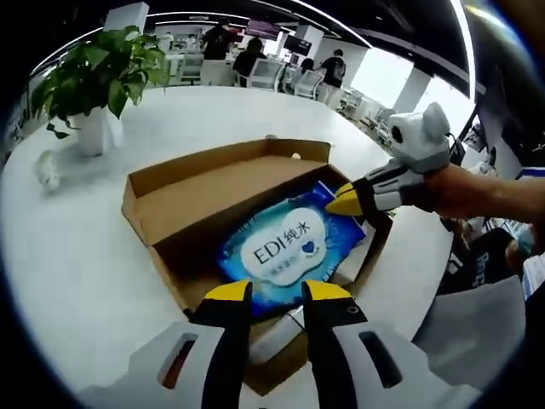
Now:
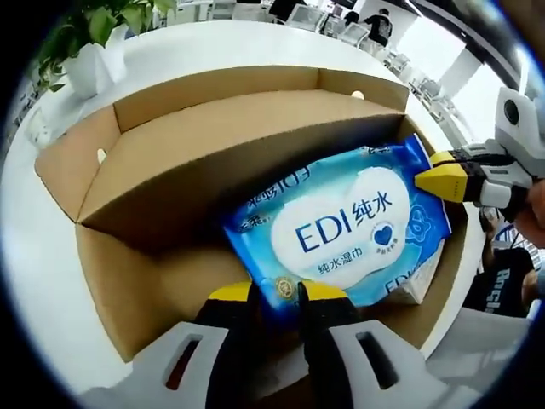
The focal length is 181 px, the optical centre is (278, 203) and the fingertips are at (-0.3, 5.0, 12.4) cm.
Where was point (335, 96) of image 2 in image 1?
[279, 160]
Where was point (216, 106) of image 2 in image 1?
[201, 180]
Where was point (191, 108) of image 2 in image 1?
[183, 181]
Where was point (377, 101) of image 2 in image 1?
[309, 159]
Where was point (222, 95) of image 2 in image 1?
[204, 170]
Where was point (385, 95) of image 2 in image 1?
[314, 153]
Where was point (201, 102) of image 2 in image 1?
[190, 176]
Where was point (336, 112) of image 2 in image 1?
[278, 176]
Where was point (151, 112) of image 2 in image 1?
[157, 184]
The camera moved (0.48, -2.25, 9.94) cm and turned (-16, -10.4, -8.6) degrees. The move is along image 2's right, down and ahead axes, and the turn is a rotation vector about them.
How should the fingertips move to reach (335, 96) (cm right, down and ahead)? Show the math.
Match in image 1: (279, 160)
Lens distortion: too large to triangulate
Depth by eye ≈ 19.3 cm
Right of the camera ≈ 7.2 cm
Down from the camera ≈ -13.5 cm
Offset = (right, down, depth) - fingertips = (7.2, -13.5, 19.3) - (-0.3, 5.0, 12.4) = (7.5, -18.5, 6.9) cm
Between the fingers? no
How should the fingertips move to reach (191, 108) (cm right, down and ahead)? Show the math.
Match in image 1: (183, 181)
Lens distortion: too large to triangulate
Depth by eye ≈ 15.9 cm
Right of the camera ≈ -9.5 cm
Down from the camera ≈ -10.2 cm
Offset = (right, down, depth) - fingertips = (-9.5, -10.2, 15.9) - (-0.3, 5.0, 12.4) = (-9.2, -15.2, 3.5) cm
Between the fingers? no
